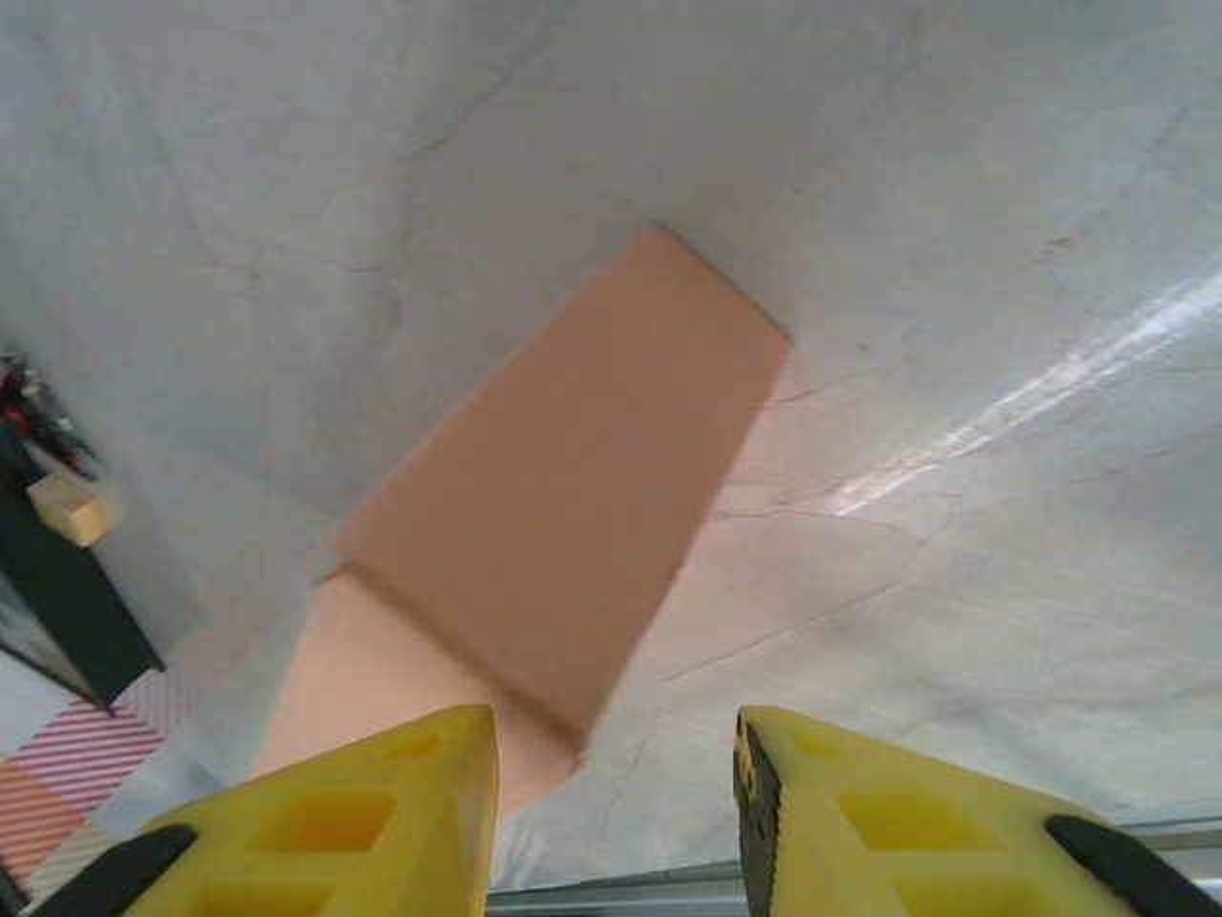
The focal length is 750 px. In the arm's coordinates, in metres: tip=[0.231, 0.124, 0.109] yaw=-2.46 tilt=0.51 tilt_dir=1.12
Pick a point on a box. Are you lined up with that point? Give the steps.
Box: at (556, 514)
Where the gripper would land: (816, 371)
Error right in the image ~ -0.021 m
Error up in the image ~ 0.011 m (as if seen from straight overhead; perspective puts the point's pixel below the landing spot)
Image right, in the arm's axes = (cos(yaw), sin(yaw)) = (cos(-2.46), sin(-2.46)) = (-0.777, -0.630)
Image up, in the arm's axes = (-sin(yaw), cos(yaw)) = (0.630, -0.777)
Move = error right * image right + error up * image up = -0.021 * (-0.777, -0.630) + 0.011 * (0.630, -0.777) = (0.023, 0.005) m
New position = tip + move = (0.231, 0.124) + (0.023, 0.005) = (0.254, 0.129) m
Length of the move = sqrt(0.023**2 + 0.005**2) = 0.024 m
Lined up (within 0.02 m)? 0.024 >= 0.02, so no
